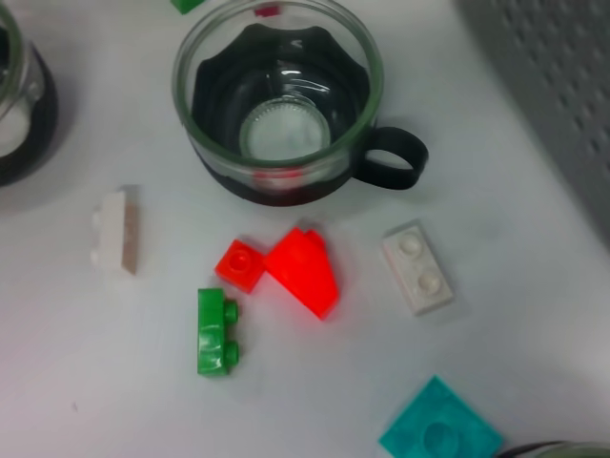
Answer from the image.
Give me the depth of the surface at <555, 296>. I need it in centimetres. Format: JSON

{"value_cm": 23.3}

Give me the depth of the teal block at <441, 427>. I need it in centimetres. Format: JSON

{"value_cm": 21.1}

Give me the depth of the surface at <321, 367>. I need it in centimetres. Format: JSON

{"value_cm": 22.6}

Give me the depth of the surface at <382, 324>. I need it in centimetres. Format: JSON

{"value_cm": 23.1}

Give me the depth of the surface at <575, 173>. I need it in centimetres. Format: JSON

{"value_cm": 23.0}

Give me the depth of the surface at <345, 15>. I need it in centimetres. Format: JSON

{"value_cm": 23.5}

